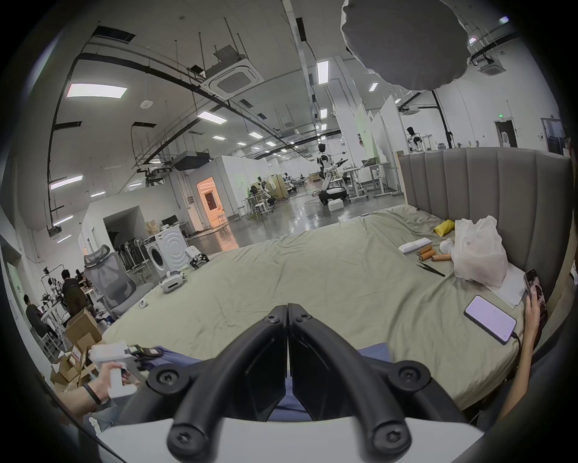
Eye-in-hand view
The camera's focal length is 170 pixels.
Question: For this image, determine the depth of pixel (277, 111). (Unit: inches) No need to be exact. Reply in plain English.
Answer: From where the picture was taken, pixel (277, 111) is about 274 inches away.

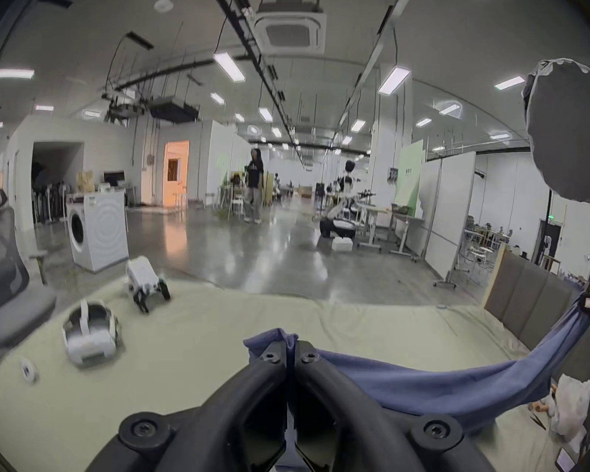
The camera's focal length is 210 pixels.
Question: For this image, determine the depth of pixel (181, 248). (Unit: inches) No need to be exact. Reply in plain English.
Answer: From where the picture was taken, pixel (181, 248) is about 109 inches away.

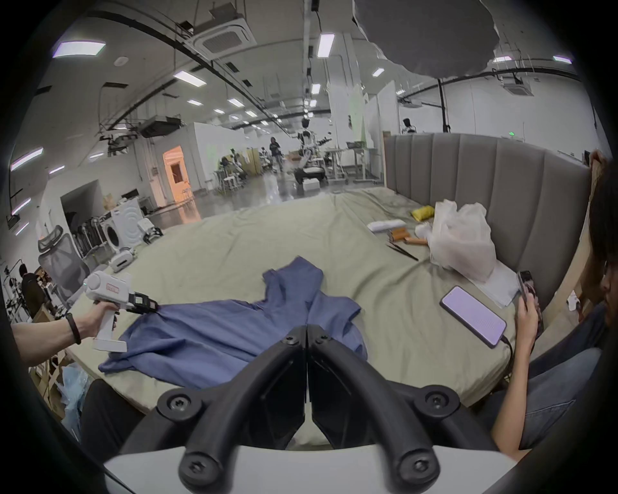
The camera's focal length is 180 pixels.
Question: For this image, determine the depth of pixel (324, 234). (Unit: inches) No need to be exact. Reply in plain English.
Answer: From where the picture was taken, pixel (324, 234) is about 26 inches away.

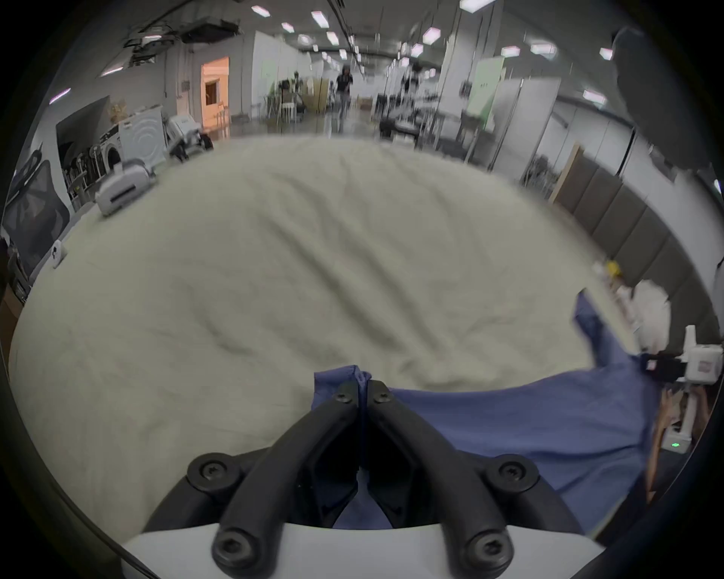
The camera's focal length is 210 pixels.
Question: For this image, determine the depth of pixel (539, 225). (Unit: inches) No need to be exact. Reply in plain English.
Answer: From where the picture was taken, pixel (539, 225) is about 18 inches away.

